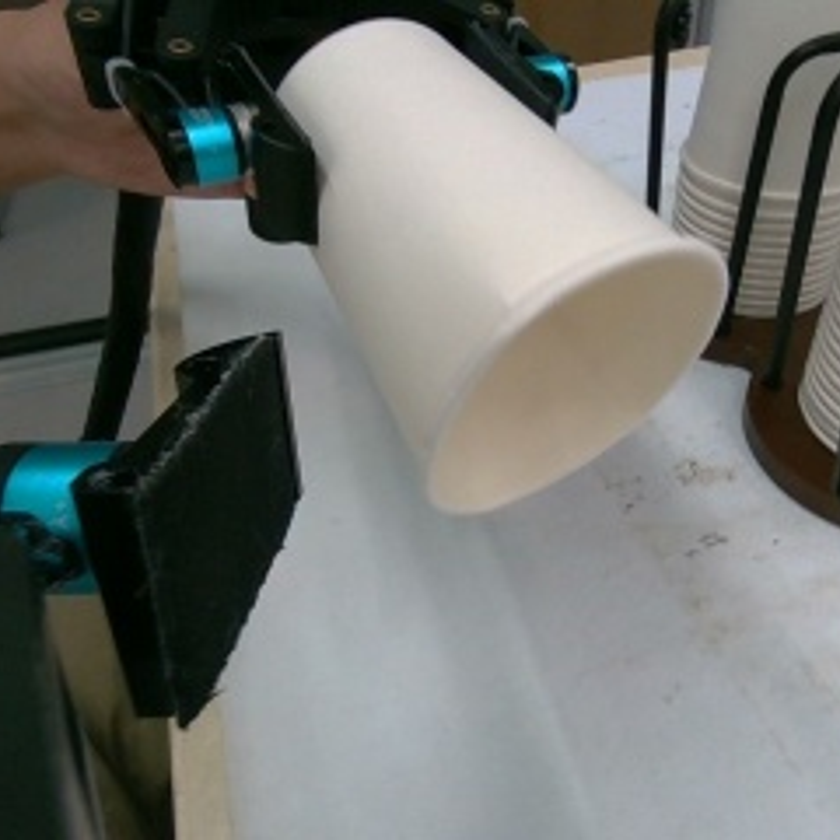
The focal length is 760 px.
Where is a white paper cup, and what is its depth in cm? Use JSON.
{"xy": [530, 302], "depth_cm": 11.6}
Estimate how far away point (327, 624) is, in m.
0.238
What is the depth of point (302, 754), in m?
0.208
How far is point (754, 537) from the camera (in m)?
0.258
